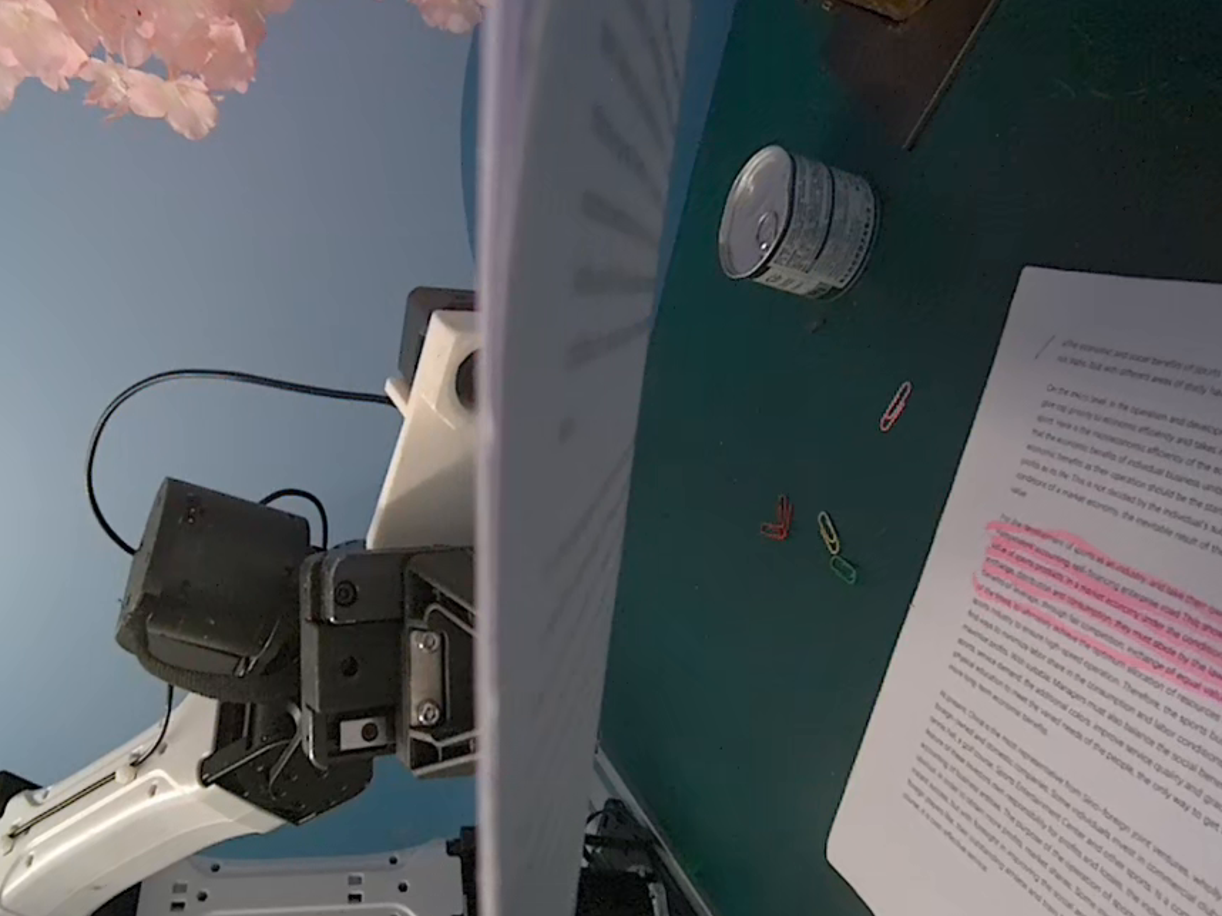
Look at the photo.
**how wide the can is?**
9.1 cm

**Please report the distance between the lens and the can.**
55.6 cm

